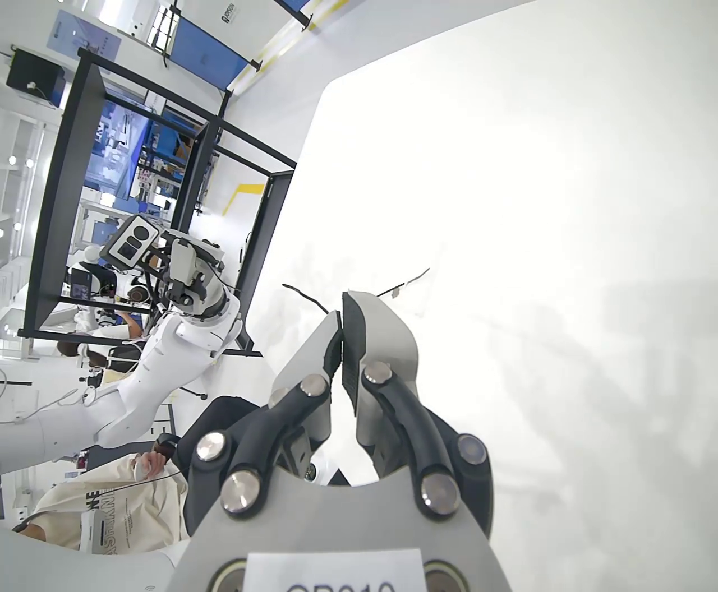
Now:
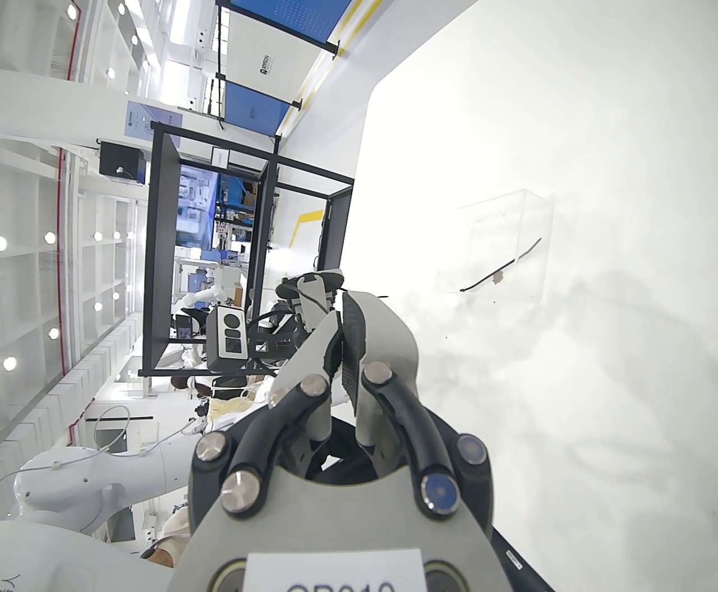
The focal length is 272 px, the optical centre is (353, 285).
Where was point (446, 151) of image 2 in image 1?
[379, 168]
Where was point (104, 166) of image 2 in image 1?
[14, 78]
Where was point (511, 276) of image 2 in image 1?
[404, 294]
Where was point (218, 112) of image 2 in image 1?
[164, 47]
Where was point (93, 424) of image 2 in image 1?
out of view
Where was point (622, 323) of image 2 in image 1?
[473, 345]
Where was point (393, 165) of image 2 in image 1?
[333, 166]
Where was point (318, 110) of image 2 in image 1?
[277, 78]
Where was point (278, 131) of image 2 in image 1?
[230, 86]
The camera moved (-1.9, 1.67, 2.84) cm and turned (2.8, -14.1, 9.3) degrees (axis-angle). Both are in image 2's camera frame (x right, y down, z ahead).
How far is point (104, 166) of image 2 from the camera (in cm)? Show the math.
Same point in image 1: (14, 78)
Lens distortion: too large to triangulate
Estimated depth ≈ 329.7 cm
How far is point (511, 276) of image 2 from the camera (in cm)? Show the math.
Same point in image 1: (404, 294)
Lens distortion: small
Without the rotation = (404, 294) rotated by (-2.8, 14.1, -9.3) degrees = (480, 294)
Disparity in x = 480 - 511 = -31 px
Pixels from centre = 480 - 353 = 127 px
Depth = (focal length * move right - pixels from centre * move ahead) / disparity = (272 * (-1.9) - 127 * 2.84) / (-31) = (-516.8 - 360.68) / (-31) = -877.48 / (-31) = 28.3 cm
